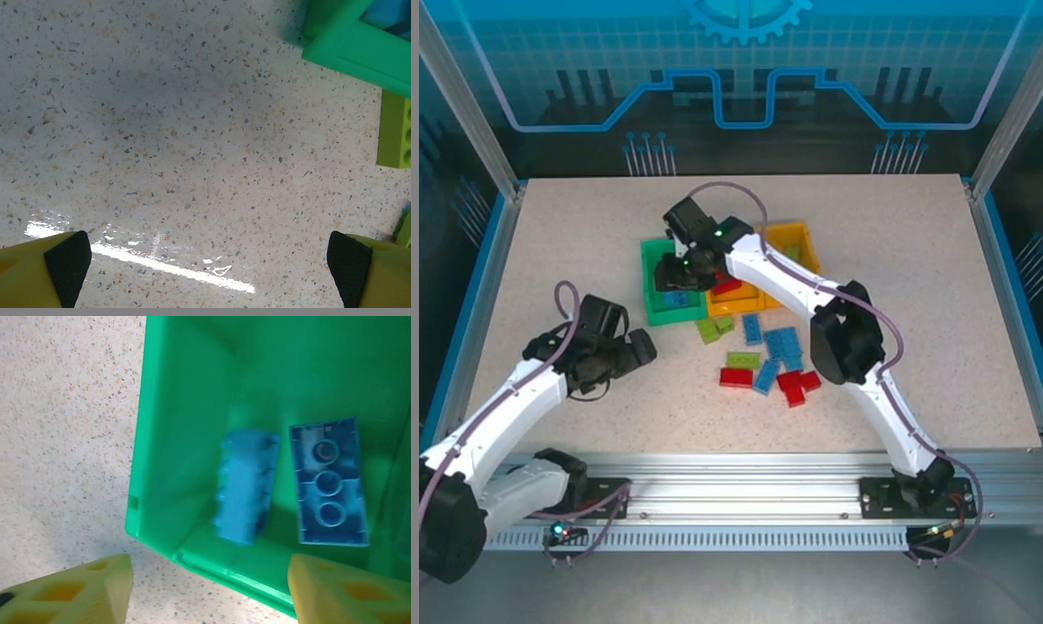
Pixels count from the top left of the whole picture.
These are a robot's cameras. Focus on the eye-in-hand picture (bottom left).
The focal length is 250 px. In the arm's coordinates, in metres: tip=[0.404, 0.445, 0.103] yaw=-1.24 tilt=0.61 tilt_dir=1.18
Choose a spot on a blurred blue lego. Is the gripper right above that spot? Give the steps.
Blurred blue lego: at (244, 485)
Spot straight below the gripper: (255, 527)
Offset right in the image ≈ -0.005 m
Offset up in the image ≈ 0.024 m
Image right, in the arm's axes = (cos(yaw), sin(yaw)) = (cos(-1.24), sin(-1.24)) = (0.325, -0.946)
Image up, in the arm's axes = (-sin(yaw), cos(yaw)) = (0.946, 0.325)
Move = offset right × image right + offset up × image up = -0.005 × (0.325, -0.946) + 0.024 × (0.946, 0.325) = (0.021, 0.013) m
New position = tip + move = (0.404, 0.445) + (0.021, 0.013) = (0.425, 0.458) m
Distance to move = √(0.021² + 0.013²) = 0.025 m
Lined up (within 0.02 m)? 0.025 ≥ 0.02, so no
